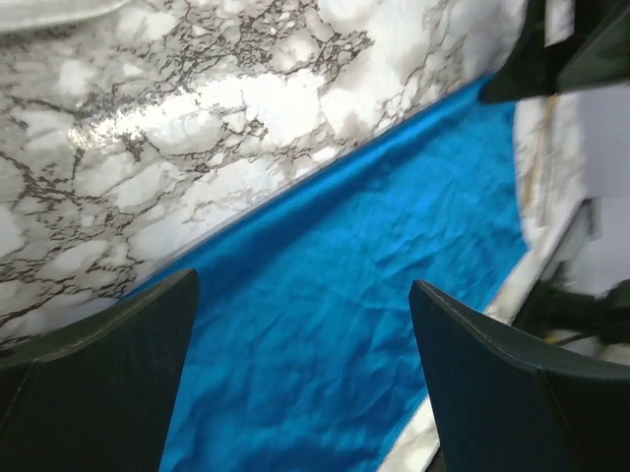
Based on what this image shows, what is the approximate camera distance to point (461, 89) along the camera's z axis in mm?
372

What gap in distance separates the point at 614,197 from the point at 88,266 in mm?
884

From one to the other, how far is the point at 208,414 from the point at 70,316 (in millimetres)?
88

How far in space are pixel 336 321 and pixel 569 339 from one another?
1.590 feet

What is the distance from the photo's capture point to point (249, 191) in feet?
0.700

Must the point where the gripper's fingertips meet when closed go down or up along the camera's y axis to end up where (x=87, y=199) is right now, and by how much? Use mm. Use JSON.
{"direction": "up", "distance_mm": 36}

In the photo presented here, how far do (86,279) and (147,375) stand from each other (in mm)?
75

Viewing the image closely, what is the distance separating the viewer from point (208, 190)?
196 mm

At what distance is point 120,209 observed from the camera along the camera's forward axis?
168 millimetres

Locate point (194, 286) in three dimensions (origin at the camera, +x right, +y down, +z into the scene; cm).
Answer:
(-4.9, 1.8, 15.4)

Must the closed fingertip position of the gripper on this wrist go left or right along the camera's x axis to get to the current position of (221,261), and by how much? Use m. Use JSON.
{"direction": "left", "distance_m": 0.044}

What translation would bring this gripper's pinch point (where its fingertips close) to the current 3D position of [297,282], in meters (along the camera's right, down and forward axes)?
(-0.006, 0.008, 0.093)

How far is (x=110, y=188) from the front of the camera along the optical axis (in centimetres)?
16.5

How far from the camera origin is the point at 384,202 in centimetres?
29.8

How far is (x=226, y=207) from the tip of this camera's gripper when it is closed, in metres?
0.078

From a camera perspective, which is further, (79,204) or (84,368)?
(79,204)

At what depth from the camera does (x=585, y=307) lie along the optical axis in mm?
555

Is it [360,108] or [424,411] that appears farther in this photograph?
[424,411]

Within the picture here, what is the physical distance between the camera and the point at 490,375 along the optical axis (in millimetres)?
78

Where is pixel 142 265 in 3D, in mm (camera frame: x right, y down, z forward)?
(-80, 12, 176)

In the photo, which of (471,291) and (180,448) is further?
(471,291)

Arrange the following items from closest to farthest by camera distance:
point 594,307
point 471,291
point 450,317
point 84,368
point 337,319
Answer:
point 84,368
point 450,317
point 337,319
point 471,291
point 594,307

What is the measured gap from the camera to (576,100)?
665mm

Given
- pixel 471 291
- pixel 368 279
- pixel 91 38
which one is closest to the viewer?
pixel 91 38

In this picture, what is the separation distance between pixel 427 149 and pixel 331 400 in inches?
8.69

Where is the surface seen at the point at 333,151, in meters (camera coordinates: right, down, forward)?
(0.010, -0.059, 0.257)

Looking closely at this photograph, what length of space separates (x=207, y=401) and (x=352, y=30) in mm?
251
